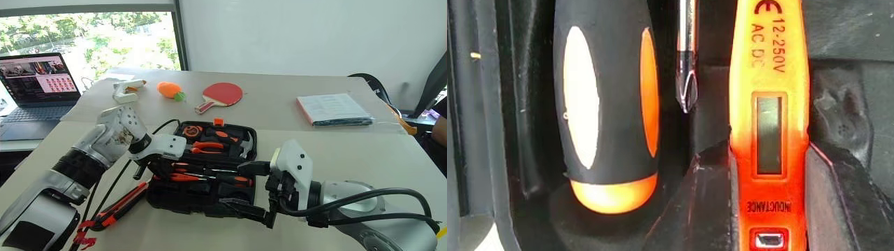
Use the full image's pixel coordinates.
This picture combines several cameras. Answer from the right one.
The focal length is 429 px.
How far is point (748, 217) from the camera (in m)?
0.093
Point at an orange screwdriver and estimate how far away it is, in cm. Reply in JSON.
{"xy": [761, 87], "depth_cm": 8.8}
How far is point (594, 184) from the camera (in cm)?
9.7
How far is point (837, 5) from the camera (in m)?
0.111
